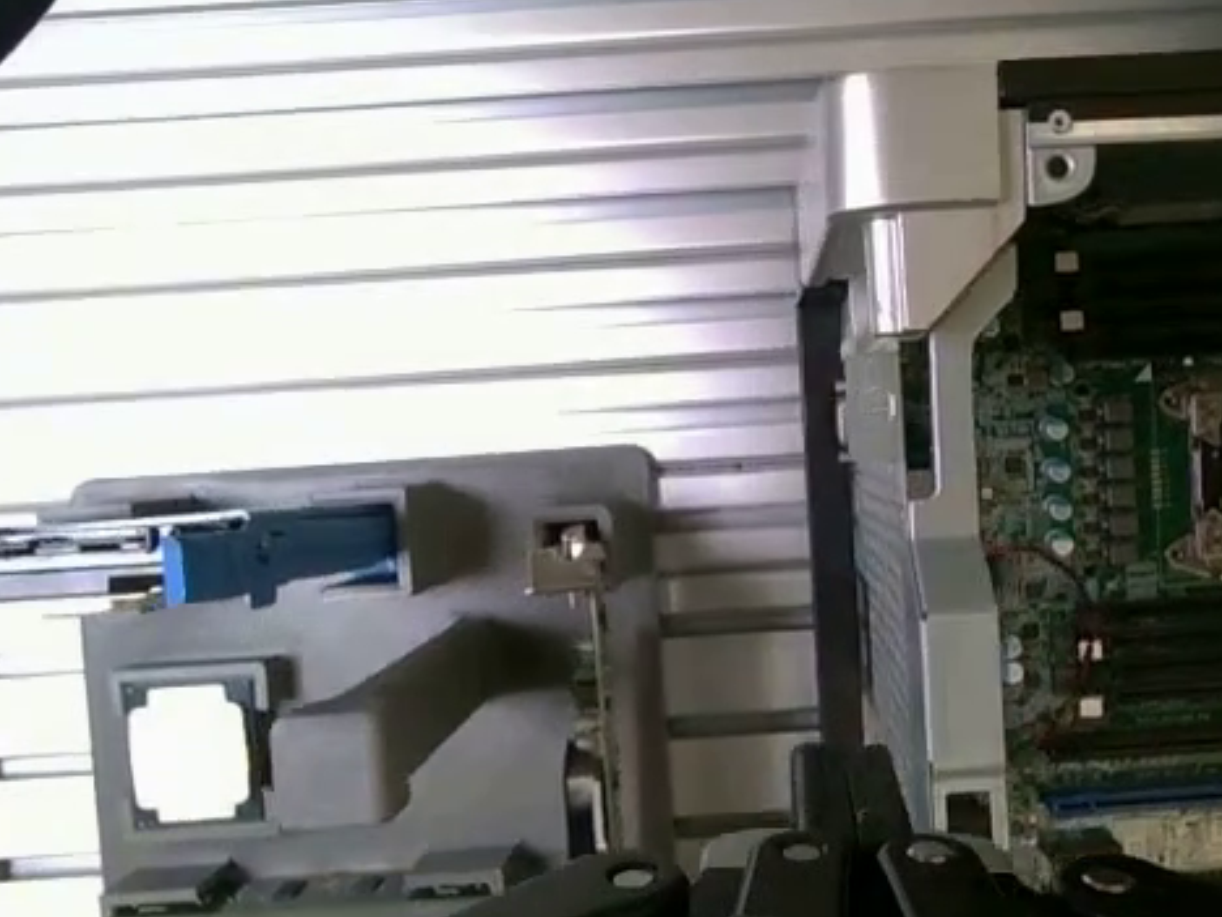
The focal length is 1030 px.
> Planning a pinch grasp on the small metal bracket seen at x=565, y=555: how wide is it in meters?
0.025
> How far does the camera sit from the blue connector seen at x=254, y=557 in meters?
0.254
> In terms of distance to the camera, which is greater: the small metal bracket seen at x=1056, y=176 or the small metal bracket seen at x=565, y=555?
small metal bracket seen at x=565, y=555
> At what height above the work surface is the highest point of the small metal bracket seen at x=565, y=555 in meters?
0.071
